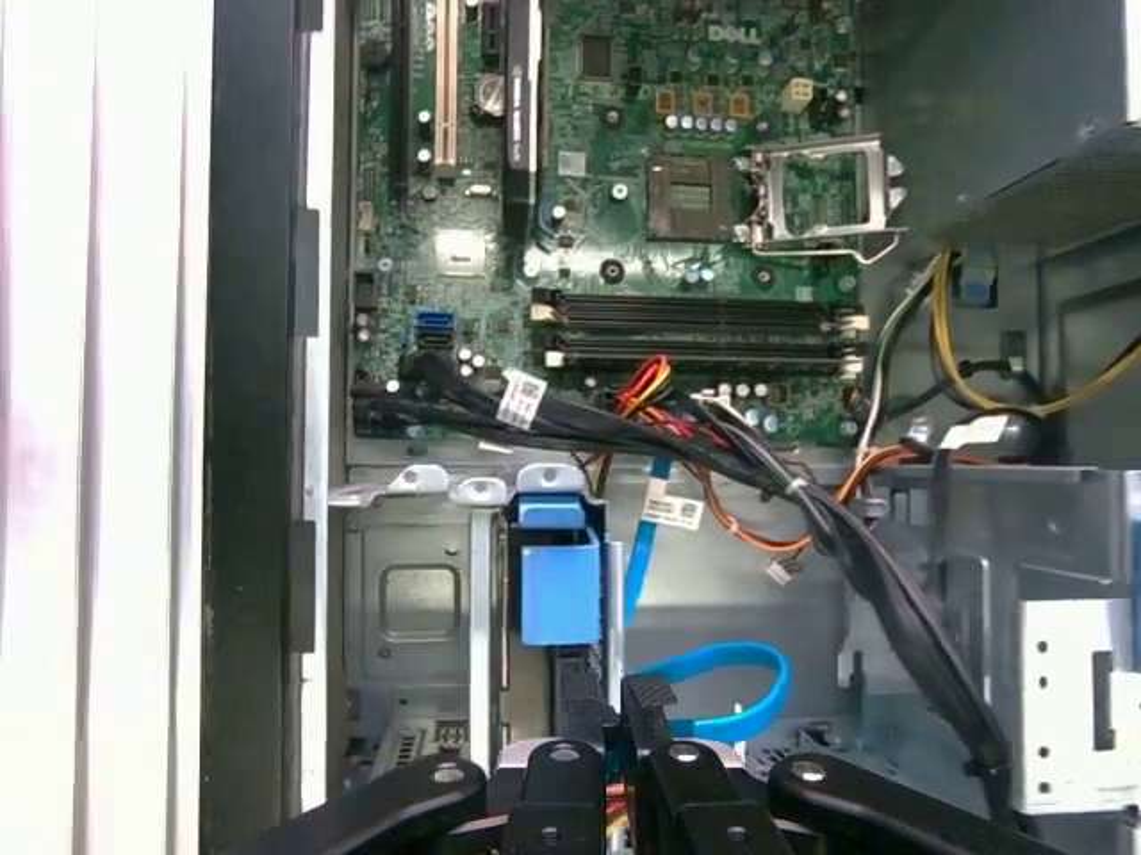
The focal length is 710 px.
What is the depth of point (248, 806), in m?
0.161
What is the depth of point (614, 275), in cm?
33.6
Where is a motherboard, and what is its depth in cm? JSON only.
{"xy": [567, 161], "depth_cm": 33.6}
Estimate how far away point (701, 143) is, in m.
0.343
